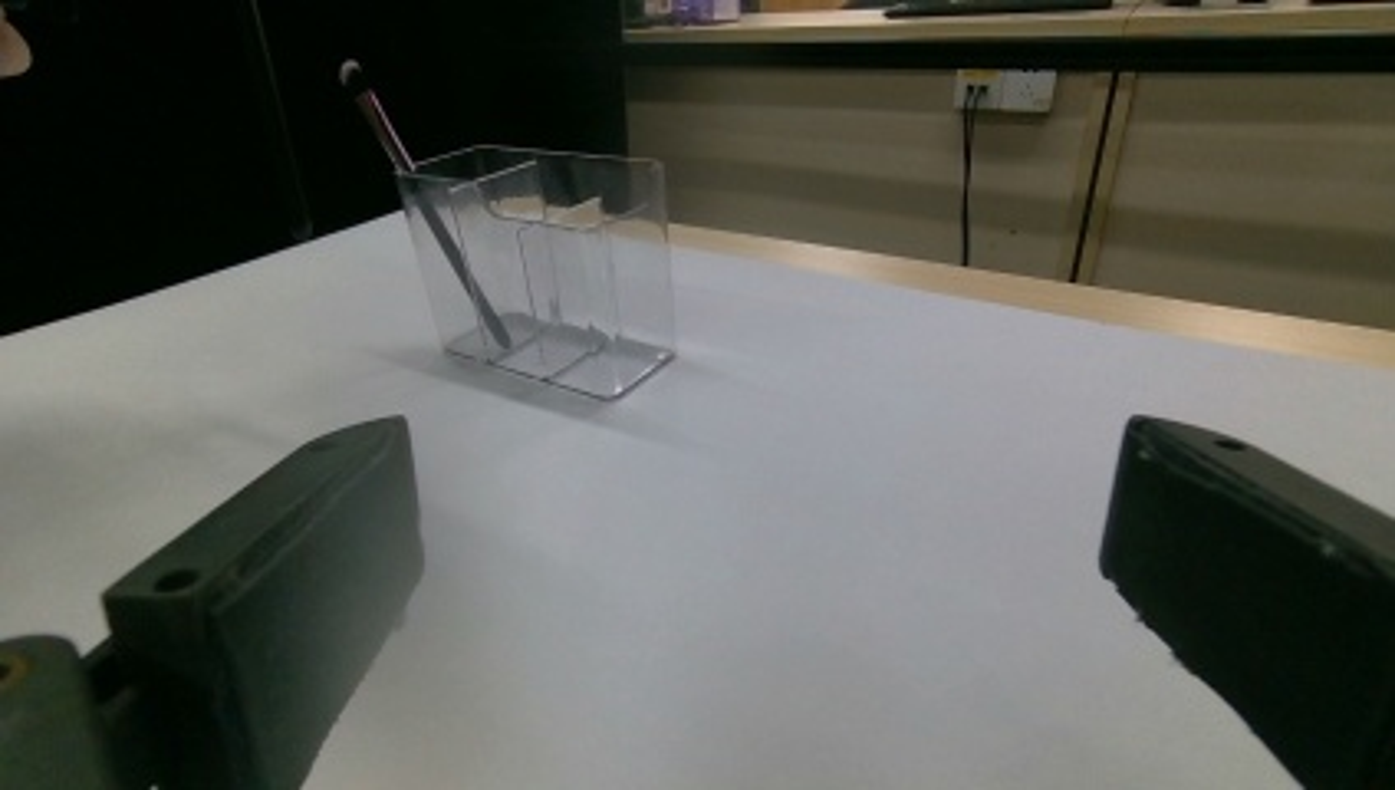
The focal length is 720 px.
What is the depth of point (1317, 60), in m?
0.804
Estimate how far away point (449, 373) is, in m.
0.380
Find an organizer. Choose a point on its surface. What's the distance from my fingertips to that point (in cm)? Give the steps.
Where the fingertips would meet: pixel (752, 436), depth ≈ 11.2 cm
Organizer: pixel (567, 261), depth ≈ 31.2 cm
Ahead = object depth - fingertip depth = 31.2 - 11.2 = 20.0 cm
Right of the fingertips ≈ -6.5 cm
Down from the fingertips ≈ -6.4 cm
Straight-line distance = √(ahead² + right² + down²) = √(20.0² + (-6.5)² + (-6.4)²) = 22.0 cm
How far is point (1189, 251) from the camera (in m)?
1.295
